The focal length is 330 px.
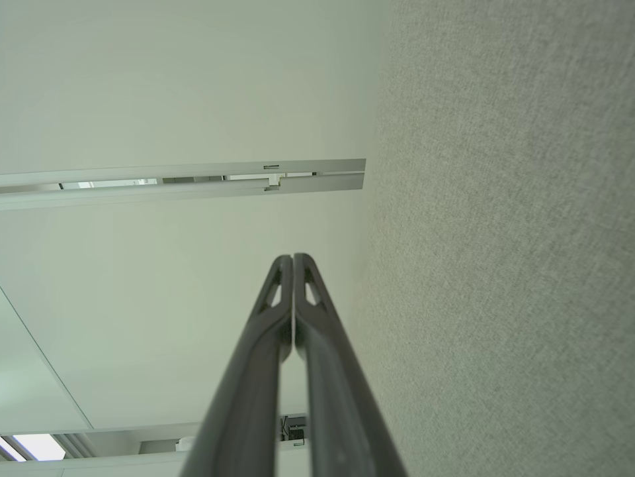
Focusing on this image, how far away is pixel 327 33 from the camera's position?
0.623 m

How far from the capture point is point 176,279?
88.9cm

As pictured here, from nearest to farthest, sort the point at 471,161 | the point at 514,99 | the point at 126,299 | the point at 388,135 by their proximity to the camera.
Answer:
the point at 514,99, the point at 471,161, the point at 388,135, the point at 126,299

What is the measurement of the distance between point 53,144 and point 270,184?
1.591ft

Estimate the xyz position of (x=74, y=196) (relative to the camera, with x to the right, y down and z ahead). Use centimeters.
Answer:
(-57.1, -9.9, 70.8)

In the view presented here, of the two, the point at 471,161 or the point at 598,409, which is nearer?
the point at 598,409

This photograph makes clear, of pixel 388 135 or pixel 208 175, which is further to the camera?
pixel 208 175

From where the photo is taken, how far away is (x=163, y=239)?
0.813 meters

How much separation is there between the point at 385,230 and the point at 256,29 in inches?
19.37

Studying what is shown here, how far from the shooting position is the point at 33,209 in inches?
28.23

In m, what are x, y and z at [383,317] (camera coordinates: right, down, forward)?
(0.072, 0.087, 0.372)

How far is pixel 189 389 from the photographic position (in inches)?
46.29

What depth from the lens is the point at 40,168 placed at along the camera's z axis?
0.669 meters

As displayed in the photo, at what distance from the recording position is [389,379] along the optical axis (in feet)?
1.170

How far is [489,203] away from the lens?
0.645ft

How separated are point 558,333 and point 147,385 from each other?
4.306 feet

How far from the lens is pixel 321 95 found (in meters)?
0.684

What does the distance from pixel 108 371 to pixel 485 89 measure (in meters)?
1.318

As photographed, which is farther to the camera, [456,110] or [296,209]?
[296,209]

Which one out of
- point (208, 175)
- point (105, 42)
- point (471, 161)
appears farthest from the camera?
point (208, 175)

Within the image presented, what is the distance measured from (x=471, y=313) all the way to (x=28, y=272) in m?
1.068

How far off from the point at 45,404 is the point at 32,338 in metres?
0.382

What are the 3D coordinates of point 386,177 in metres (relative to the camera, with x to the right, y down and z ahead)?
(0.070, -0.063, 0.347)
